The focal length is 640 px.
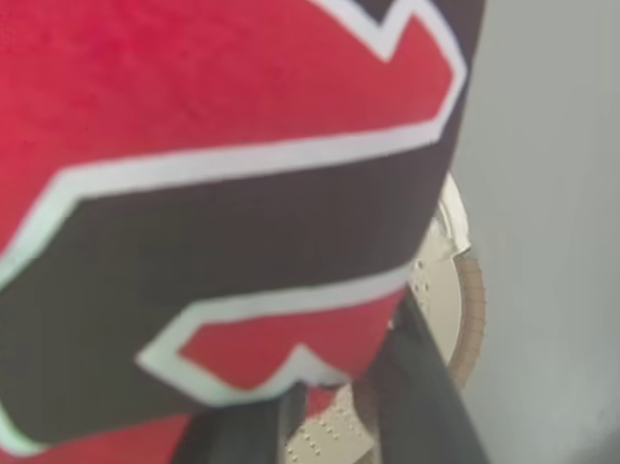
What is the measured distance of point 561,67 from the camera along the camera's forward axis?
506 millimetres

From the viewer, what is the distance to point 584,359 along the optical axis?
0.49 m

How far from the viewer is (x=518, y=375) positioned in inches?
18.92

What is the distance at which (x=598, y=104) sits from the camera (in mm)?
505

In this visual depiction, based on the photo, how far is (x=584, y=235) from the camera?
494 mm

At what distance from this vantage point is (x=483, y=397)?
477 mm

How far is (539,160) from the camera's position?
49.6 cm

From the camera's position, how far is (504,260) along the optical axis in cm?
48.6
